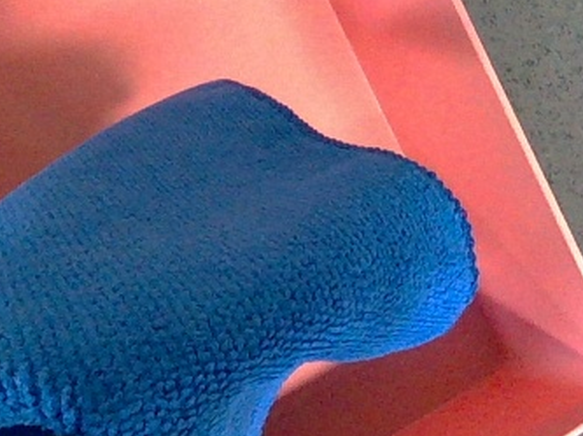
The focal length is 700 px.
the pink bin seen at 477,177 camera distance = 12.9 in
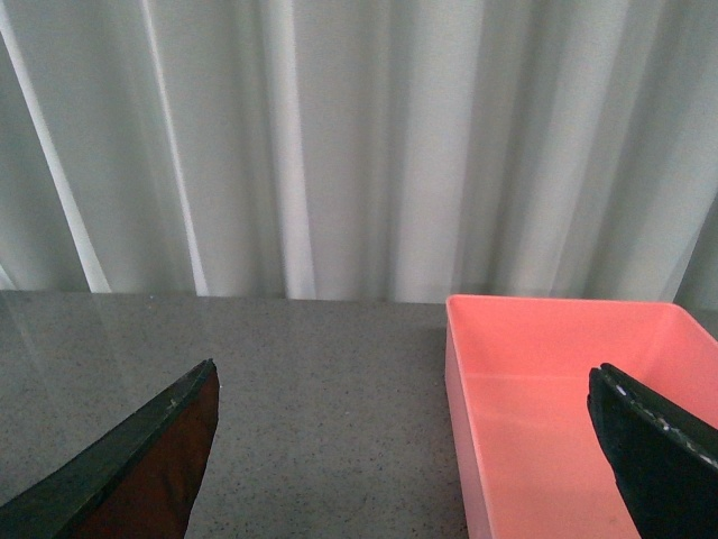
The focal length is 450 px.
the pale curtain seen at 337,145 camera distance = 22.6 in
